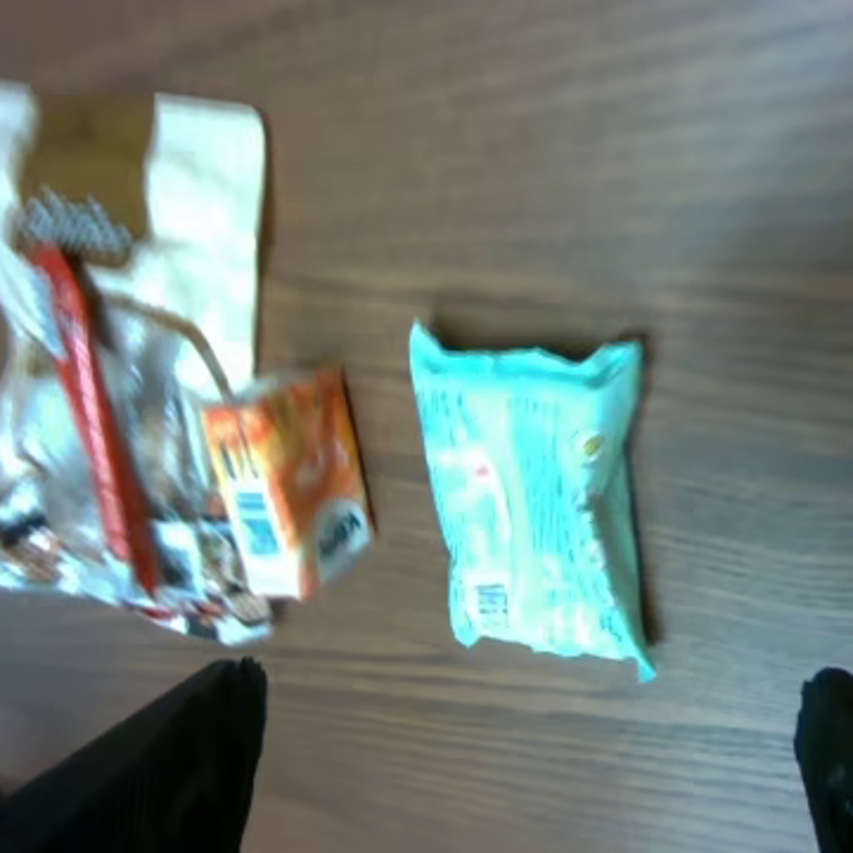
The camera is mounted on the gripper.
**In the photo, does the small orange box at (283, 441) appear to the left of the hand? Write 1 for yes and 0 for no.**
1

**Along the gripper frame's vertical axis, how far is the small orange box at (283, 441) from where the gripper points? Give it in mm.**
Down by 44 mm

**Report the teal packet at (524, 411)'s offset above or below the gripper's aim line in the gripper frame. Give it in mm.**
Down by 25 mm

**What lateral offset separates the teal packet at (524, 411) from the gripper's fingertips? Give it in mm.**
Left by 4 mm

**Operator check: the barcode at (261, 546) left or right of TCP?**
Left

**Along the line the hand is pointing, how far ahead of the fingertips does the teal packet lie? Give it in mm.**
148 mm

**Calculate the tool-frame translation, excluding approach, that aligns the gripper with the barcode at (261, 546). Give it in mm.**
Left by 97 mm, down by 79 mm

